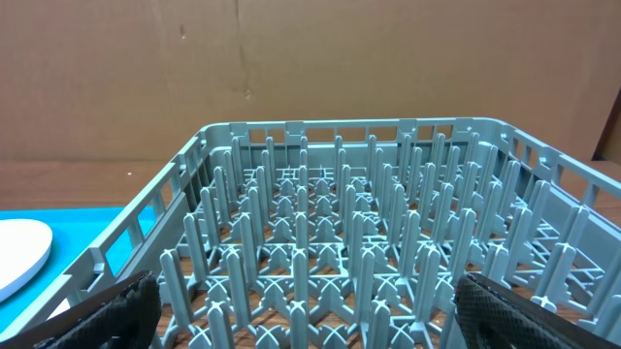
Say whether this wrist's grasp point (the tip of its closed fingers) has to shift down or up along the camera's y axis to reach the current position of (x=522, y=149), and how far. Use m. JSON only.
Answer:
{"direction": "up", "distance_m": 0.071}

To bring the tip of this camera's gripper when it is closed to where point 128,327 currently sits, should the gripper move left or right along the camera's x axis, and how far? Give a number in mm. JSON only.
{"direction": "left", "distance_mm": 46}

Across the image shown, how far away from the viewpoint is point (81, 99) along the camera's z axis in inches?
23.98

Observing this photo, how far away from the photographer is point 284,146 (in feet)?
1.777

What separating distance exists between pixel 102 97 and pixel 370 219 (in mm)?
558

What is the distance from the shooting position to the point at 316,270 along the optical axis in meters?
0.342

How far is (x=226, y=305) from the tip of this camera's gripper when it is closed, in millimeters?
228

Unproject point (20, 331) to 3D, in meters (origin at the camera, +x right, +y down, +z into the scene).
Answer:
(-0.162, 0.089, 0.176)

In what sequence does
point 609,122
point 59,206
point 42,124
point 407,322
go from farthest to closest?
point 42,124 → point 609,122 → point 59,206 → point 407,322

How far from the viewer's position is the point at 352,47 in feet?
1.805

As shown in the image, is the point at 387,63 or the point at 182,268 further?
the point at 387,63

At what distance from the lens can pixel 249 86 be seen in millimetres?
584

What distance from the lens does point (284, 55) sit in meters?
0.559

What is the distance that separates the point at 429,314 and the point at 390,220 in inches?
4.76

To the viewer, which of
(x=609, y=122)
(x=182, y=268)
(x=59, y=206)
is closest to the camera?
(x=182, y=268)

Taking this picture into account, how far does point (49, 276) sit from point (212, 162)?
25.1 centimetres

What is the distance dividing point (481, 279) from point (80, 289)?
259 mm

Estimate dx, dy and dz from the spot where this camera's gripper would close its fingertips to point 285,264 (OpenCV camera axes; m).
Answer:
(-0.024, 0.065, 0.251)

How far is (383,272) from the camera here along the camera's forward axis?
1.120 feet

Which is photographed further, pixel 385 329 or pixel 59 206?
pixel 59 206

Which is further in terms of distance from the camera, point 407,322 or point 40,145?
point 40,145

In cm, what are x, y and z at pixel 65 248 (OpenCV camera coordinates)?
(-30.9, 9.6, 39.7)

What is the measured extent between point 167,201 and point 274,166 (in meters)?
0.180

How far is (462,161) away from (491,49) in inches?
7.92

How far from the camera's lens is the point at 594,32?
1.733 feet

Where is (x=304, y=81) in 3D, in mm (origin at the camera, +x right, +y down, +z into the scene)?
(-7, -167, 578)

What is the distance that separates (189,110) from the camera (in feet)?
1.991
